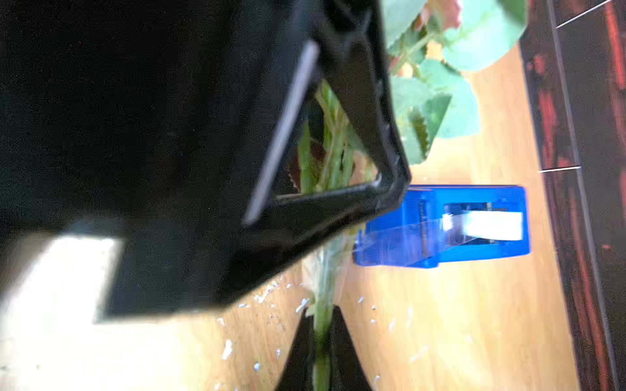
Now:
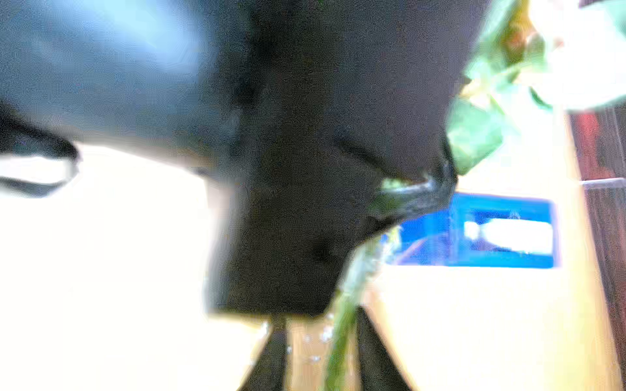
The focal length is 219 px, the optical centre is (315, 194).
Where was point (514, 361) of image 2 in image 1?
[483, 343]
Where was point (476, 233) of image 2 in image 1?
[452, 225]
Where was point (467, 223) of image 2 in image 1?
[442, 216]
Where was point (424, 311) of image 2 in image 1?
[399, 306]
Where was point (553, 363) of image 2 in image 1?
[516, 340]
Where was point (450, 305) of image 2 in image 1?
[424, 297]
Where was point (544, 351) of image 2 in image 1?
[508, 330]
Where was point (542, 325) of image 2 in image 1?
[507, 307]
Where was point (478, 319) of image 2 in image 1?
[450, 308]
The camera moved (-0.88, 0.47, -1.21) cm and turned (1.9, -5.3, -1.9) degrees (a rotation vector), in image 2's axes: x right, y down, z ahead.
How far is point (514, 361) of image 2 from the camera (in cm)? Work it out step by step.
In image 1: (483, 343)
Lens distortion: small, but non-square pixels can throw off triangulation
Depth ≈ 25.7 cm
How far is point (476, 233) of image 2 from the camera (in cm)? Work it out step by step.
In image 1: (452, 225)
Lens distortion: small
Without the rotation = (452, 225) rotated by (-1.9, 5.3, 1.9) degrees = (482, 240)
Disparity in y = 240 - 233 = 7 px, too small to triangulate
Depth ≈ 16.1 cm
